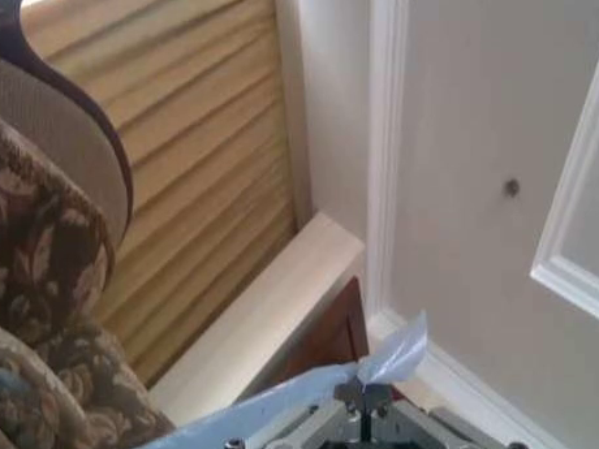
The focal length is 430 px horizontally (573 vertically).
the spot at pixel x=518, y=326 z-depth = 253 centimeters
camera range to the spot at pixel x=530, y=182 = 210 centimeters
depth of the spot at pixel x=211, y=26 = 254 centimeters
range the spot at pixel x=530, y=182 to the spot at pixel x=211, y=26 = 188 centimeters
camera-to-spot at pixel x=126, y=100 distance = 232 centimeters
